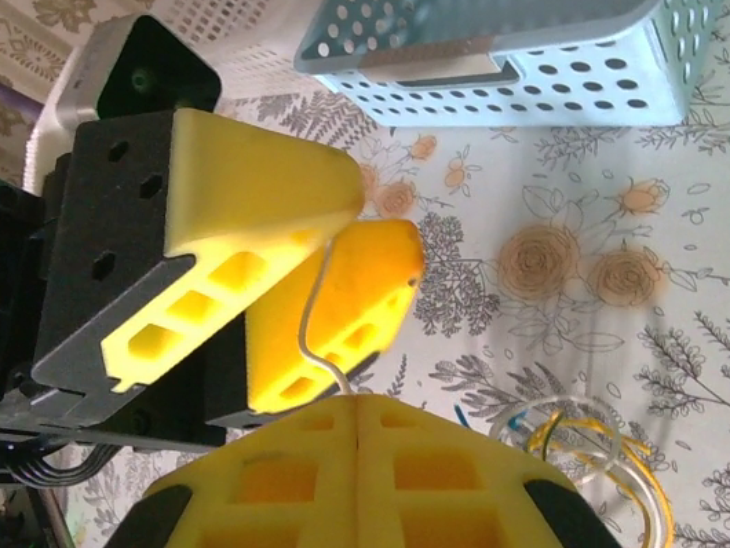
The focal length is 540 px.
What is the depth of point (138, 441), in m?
0.13
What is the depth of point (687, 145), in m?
0.24
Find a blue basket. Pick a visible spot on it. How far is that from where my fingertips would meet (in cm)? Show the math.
Where the fingertips would meet: pixel (356, 423), depth ≈ 9.3 cm
Blue basket: pixel (481, 6), depth ≈ 36.8 cm
Forward = object depth − fingertip depth = 36.8 − 9.3 = 27.5 cm
Right of the fingertips ≈ 8.9 cm
Down from the fingertips ≈ -18.2 cm
Straight-line distance = √(forward² + right² + down²) = √(27.5² + 8.9² + (-18.2)²) = 34.2 cm
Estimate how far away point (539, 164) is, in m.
0.28
